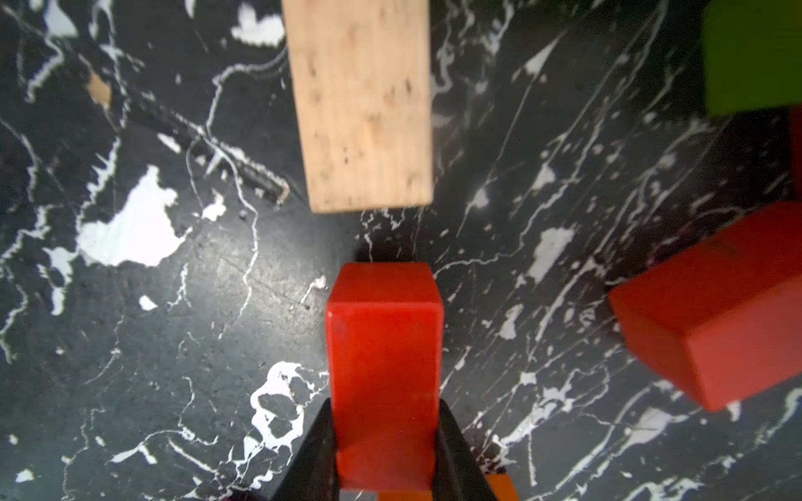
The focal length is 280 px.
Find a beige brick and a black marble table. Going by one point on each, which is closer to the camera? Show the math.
Beige brick: at (364, 103), depth ≈ 6.5 cm
Black marble table: at (143, 329), depth ≈ 10.8 cm
Comparison: 6.5 < 10.8
Closer to the camera: beige brick
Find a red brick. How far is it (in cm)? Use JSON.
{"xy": [384, 338], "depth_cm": 7.1}
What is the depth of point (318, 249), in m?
0.10
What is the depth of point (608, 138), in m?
0.09
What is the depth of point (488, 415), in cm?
12.1
